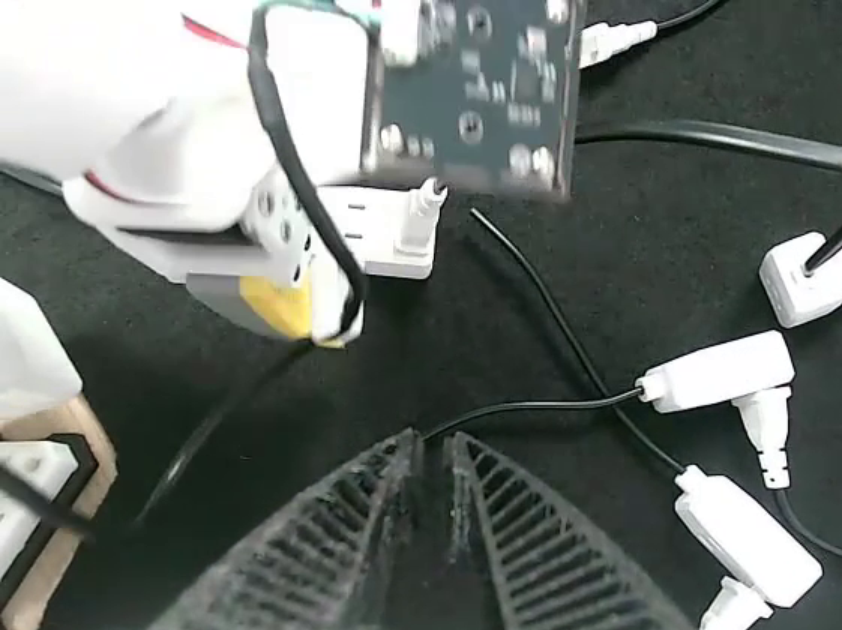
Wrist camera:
The breadth of the white plug at <728, 371> is about two centimetres.
In this image, the depth of the white adapter at <802, 299> is roughly twenty-seven centimetres.
The longest visible dimension of the white plug at <728, 371> is six centimetres.
